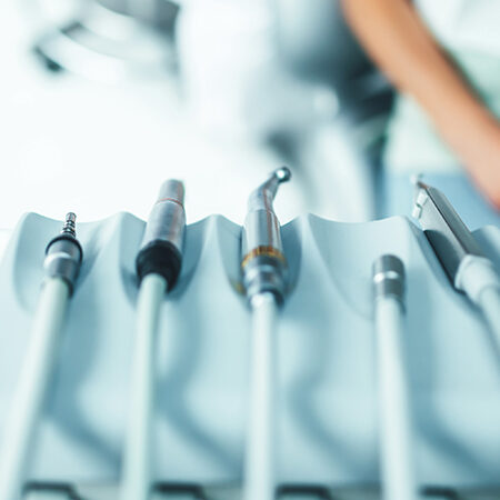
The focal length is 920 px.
Q1. Using depth, how far is the black rubber grip at 159,261 from the dental handpiece at 265,242? I need it in m. Round it.
A1. 0.06 meters

Q2. How far from the chrome nozzle at 163,236 is the surface at 19,278? I need it in m. Round it.
A2. 0.09 meters

Q3. Give me the depth of the chrome nozzle at 163,236. I need it in m. Round it.
A3. 0.52 meters

Q4. In the actual world, the surface at 229,337 is how far from the gold colored band at 262,252? I need it in m. Round it.
A4. 0.05 meters

Q5. How far from the camera would you say the dental handpiece at 265,242 is? I need it in m. Round it.
A5. 0.52 meters

